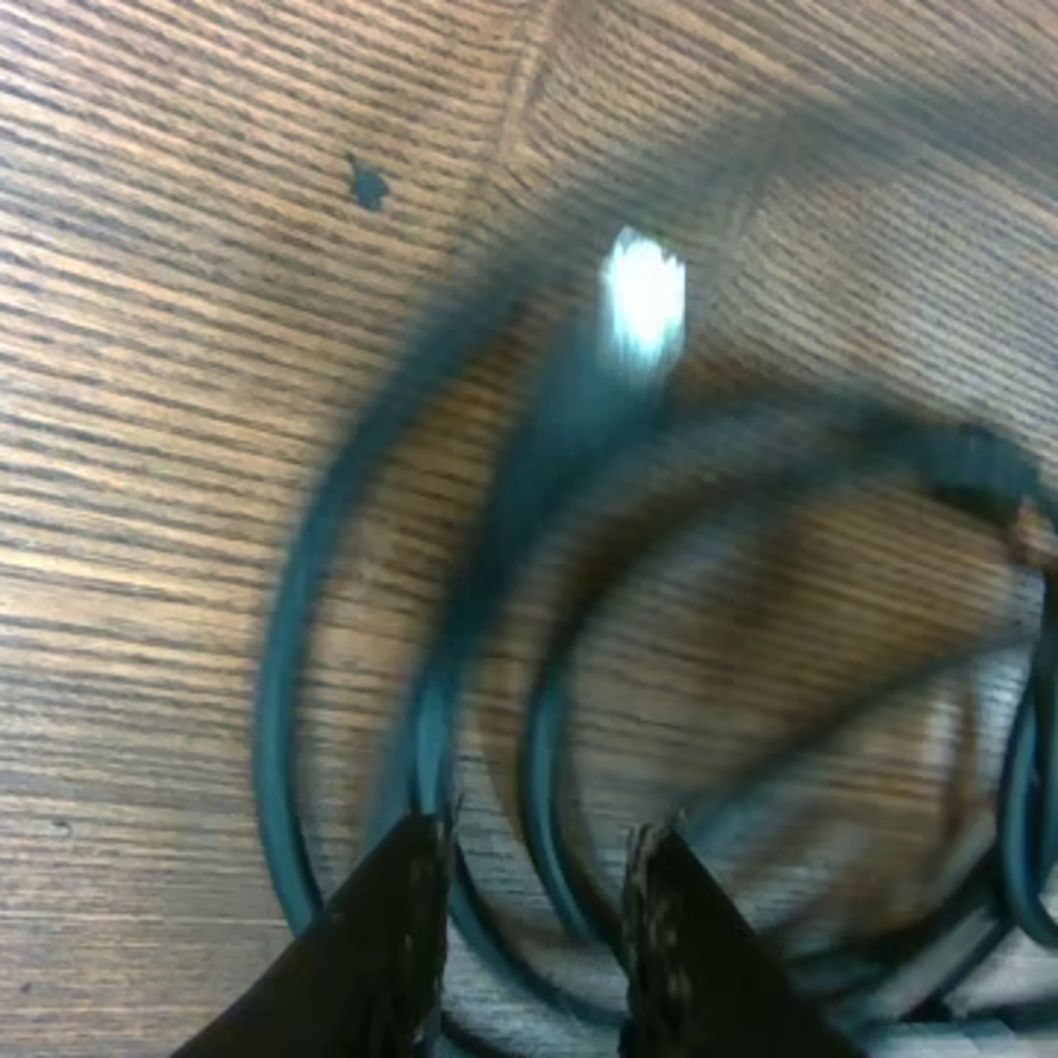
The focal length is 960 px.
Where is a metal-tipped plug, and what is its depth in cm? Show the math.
Location: (642, 280)
Edges: (638, 377), (645, 236)
Apparent size = √((645 − 638)² + (377 − 236)²) = 141 px
Real size ≈ 1.9 cm
Distance from the camera = focal length × real size ÷ apparent size = 960 × 1.9 ÷ 141 = 12.9 cm
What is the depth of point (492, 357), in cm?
12.6
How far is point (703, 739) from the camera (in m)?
0.160
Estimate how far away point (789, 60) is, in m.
0.131
